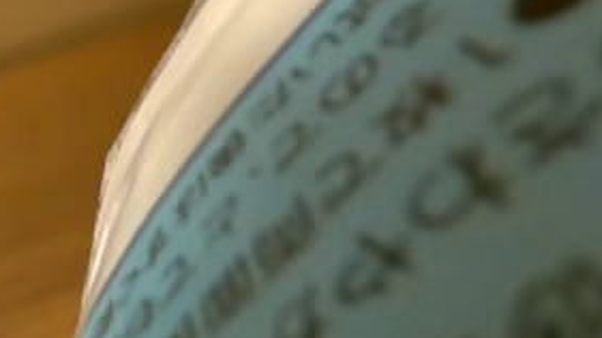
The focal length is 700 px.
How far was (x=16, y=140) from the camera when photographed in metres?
0.340

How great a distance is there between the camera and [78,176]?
0.340 m

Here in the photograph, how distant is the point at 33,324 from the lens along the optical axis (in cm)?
29.6

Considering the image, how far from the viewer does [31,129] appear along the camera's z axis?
346 millimetres

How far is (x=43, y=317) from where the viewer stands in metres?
0.299

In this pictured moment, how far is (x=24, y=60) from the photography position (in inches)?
14.35

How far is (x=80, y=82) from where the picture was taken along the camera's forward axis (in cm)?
37.0

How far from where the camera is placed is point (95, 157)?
1.144ft
